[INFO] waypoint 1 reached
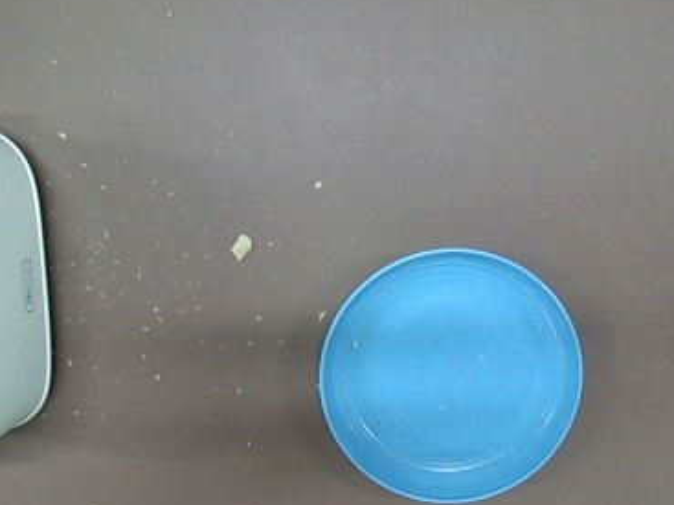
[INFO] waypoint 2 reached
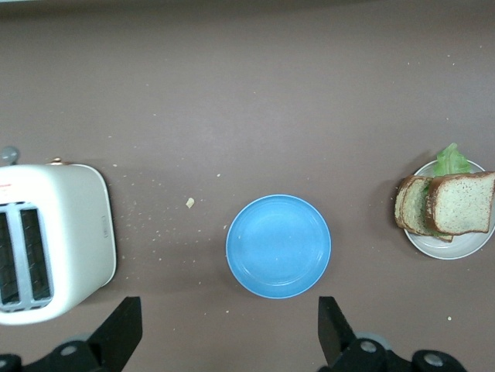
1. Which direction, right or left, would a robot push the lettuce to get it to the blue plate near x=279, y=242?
left
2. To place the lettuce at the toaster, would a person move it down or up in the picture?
down
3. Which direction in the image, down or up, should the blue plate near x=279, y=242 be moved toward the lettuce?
up
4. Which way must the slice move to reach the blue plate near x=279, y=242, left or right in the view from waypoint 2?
left
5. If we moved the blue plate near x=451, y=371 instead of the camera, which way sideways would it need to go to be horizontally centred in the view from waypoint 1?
left
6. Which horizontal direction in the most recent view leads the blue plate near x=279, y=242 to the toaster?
left
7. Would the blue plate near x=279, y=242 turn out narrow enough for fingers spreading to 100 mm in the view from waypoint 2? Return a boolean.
false
